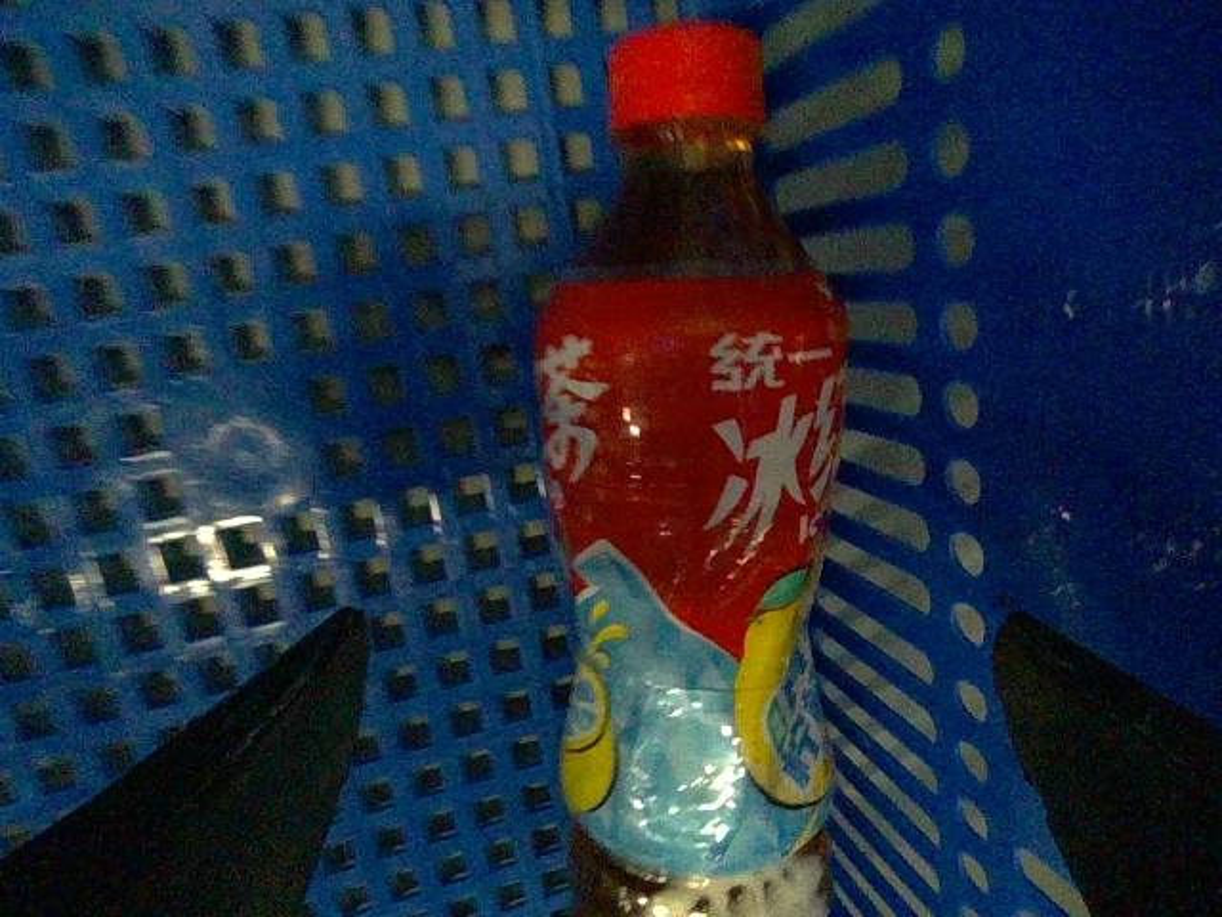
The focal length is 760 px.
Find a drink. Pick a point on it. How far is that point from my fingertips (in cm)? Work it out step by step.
Where the fingertips would meet: at (671, 638), depth ≈ 10.0 cm
Drink: at (692, 478), depth ≈ 13.6 cm
Ahead = object depth - fingertip depth = 13.6 - 10.0 = 3.6 cm
Right of the fingertips ≈ 0.7 cm
Down from the fingertips ≈ -2.1 cm
Distance = sqrt(ahead^2 + right^2 + down^2) = sqrt(3.6^2 + 0.7^2 + (-2.1)^2) = 4.2 cm
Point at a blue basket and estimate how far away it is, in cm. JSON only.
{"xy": [228, 383], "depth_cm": 16.8}
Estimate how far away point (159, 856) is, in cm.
6.1
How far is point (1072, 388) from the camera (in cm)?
11.2
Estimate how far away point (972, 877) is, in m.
0.163
